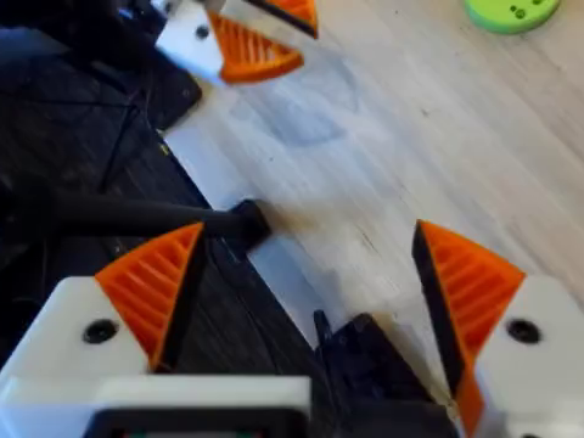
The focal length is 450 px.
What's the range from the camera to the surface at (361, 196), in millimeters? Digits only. 454
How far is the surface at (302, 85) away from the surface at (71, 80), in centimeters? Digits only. 141.0
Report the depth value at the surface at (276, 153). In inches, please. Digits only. 18.9
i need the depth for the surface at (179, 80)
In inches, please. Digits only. 20.0
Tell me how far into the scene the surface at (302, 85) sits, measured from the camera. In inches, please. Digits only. 18.7
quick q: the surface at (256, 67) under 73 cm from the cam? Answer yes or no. Yes
